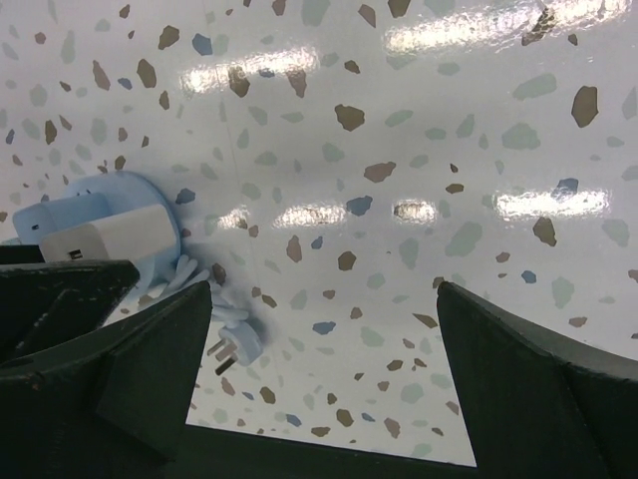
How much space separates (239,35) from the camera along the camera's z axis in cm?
24.3

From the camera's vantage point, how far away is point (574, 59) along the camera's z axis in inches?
7.83

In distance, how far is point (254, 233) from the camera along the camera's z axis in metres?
0.292

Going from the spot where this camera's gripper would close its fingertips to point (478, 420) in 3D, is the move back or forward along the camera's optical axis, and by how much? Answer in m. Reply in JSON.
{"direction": "back", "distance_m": 0.040}

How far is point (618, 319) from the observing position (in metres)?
0.239

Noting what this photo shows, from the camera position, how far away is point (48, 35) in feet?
0.925

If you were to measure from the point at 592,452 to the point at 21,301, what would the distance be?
7.41 inches

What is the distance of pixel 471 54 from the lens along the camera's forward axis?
211mm

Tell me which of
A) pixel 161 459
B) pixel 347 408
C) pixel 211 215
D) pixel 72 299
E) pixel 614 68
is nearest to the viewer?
pixel 161 459

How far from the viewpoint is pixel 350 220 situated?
26.6cm

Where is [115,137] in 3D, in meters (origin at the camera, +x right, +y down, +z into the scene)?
(-0.162, -0.083, 0.297)

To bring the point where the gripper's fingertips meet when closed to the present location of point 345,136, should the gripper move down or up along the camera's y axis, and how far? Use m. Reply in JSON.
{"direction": "up", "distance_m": 0.087}

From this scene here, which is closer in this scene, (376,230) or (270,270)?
(376,230)

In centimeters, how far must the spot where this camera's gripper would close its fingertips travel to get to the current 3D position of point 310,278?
14.3

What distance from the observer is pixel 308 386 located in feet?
1.086

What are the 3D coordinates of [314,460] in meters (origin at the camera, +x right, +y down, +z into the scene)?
(-0.011, 0.197, 0.358)

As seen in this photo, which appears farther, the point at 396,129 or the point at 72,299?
the point at 396,129

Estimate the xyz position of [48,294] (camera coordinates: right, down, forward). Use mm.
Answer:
(-117, 21, 162)

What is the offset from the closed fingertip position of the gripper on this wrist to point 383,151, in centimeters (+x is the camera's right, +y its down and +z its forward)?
(3.6, -7.6, 9.4)

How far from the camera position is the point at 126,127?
0.291 meters

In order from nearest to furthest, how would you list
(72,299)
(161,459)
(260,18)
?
(161,459) → (72,299) → (260,18)

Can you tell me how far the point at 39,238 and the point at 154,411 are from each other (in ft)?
0.710

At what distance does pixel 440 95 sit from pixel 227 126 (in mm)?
140

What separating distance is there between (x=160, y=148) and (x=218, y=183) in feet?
0.170

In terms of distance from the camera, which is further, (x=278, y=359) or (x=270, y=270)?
(x=278, y=359)

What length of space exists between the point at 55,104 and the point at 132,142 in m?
0.072

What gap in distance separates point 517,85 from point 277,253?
18.7 centimetres
